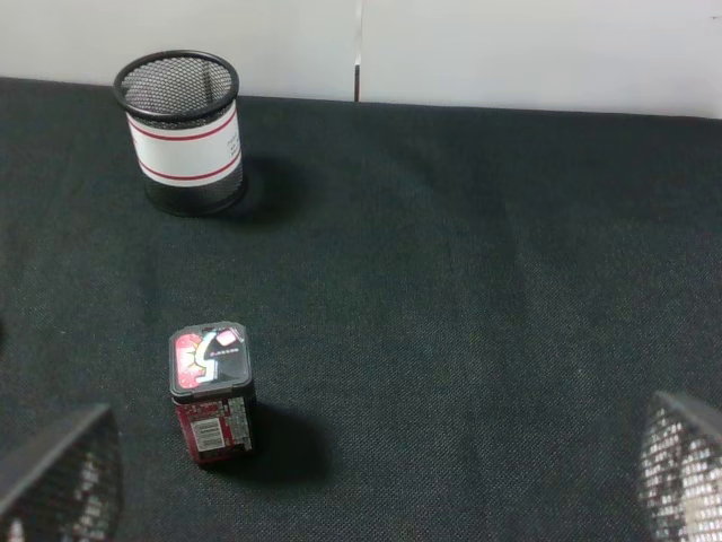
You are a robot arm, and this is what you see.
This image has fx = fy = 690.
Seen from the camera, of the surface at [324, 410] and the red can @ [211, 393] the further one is the surface at [324, 410].
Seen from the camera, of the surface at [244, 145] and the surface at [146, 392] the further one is the surface at [244, 145].
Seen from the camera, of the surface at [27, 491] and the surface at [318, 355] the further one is the surface at [318, 355].
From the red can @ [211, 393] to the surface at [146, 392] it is 0.11 m.
